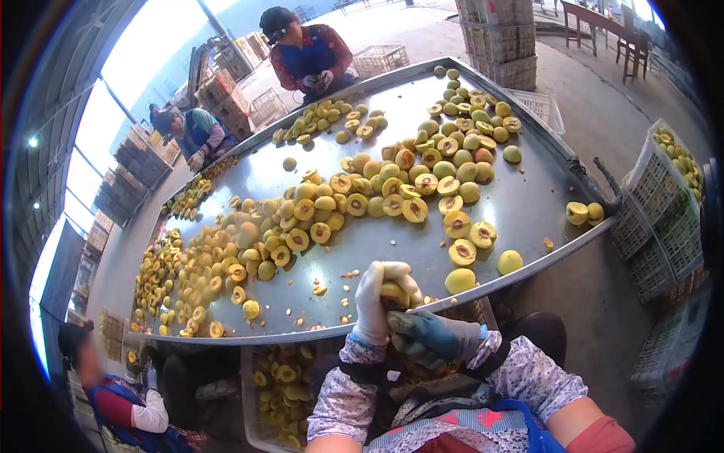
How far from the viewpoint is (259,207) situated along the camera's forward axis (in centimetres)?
72.6

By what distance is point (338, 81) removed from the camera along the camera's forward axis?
1096 mm

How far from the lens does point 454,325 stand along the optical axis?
0.965 ft

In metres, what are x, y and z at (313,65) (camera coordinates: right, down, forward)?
(-0.272, -0.794, 1.004)

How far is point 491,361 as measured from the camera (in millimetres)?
251

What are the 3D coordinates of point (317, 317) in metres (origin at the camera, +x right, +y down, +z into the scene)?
(-0.116, 0.239, 0.510)

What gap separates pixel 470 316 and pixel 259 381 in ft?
2.47

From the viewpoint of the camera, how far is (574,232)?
37.6 centimetres

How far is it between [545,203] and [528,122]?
29.9 centimetres

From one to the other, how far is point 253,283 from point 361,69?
1900mm

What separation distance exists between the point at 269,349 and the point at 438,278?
25.40 inches

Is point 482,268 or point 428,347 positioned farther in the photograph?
point 482,268

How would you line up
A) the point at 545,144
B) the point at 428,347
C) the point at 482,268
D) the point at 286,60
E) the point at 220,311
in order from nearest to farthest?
the point at 428,347 < the point at 482,268 < the point at 545,144 < the point at 220,311 < the point at 286,60

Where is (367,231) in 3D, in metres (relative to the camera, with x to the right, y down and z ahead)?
(0.005, 0.036, 0.600)

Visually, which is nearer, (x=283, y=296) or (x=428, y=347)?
(x=428, y=347)

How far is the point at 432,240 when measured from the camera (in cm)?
53.0

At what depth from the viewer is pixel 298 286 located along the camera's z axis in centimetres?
58.1

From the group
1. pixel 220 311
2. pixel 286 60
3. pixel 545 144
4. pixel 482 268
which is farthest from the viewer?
pixel 286 60

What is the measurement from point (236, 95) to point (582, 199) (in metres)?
2.53

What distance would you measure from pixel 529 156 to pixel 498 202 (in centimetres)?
20.4

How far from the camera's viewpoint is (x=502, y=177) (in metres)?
0.54

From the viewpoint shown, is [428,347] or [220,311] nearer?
[428,347]

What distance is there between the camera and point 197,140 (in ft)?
3.92
